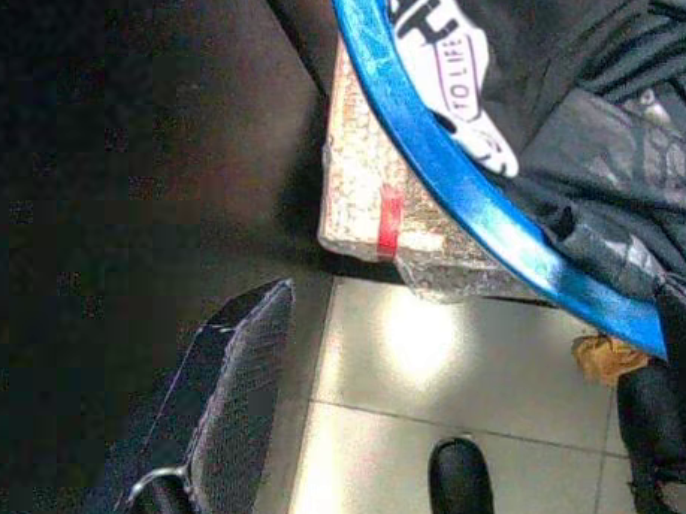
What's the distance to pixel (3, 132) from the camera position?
Roughly 17.2 centimetres.
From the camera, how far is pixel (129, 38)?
Roughly 22.2 centimetres.
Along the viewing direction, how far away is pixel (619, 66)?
Roughly 17.6 centimetres.
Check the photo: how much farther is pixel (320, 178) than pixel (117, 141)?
Roughly 28.4 centimetres.
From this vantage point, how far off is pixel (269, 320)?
Roughly 10.4 centimetres.
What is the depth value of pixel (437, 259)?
Roughly 42.2 centimetres.
